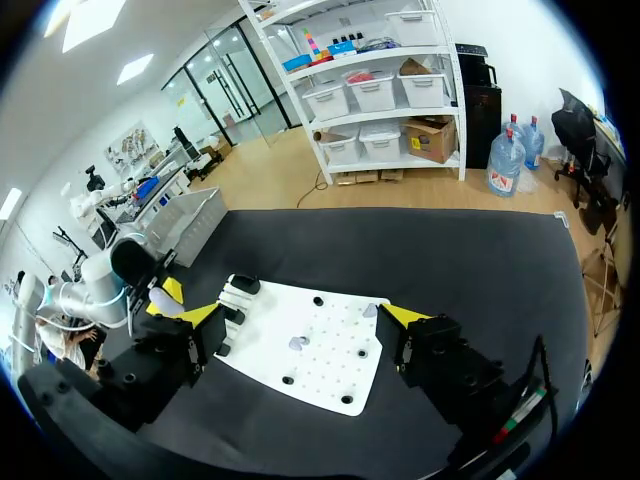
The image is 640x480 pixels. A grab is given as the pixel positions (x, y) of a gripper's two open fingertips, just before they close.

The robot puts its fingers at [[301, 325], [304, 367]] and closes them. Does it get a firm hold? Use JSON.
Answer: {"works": true}

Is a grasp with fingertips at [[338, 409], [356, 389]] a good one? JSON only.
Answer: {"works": true}

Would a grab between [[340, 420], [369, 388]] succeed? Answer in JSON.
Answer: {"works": false, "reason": "slips"}

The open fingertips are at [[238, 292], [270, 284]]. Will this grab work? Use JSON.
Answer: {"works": false, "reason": "finger_hits_object"}

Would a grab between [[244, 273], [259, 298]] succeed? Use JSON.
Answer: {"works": true}

